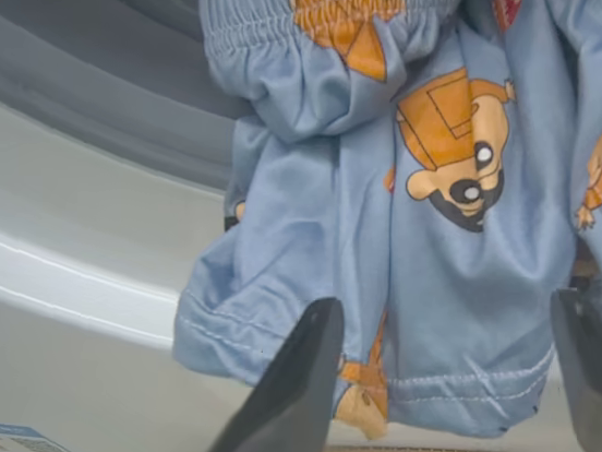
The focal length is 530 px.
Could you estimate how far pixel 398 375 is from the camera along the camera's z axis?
0.529ft

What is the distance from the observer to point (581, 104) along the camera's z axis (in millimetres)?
125

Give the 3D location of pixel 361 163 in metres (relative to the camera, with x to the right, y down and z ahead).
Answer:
(0.018, -0.018, 0.157)

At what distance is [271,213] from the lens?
6.53 inches

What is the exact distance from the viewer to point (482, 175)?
0.459ft

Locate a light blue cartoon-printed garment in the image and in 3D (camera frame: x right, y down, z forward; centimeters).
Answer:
(458, 155), at (4.4, -2.0, 14.9)

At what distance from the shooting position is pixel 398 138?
158 millimetres

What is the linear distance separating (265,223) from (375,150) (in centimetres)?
3.9

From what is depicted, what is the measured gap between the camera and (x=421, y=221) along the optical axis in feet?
0.49

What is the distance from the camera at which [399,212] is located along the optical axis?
15.4 centimetres

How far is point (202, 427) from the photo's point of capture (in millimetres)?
333

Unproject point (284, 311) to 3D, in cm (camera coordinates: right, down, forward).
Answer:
(-0.4, 2.4, 15.4)
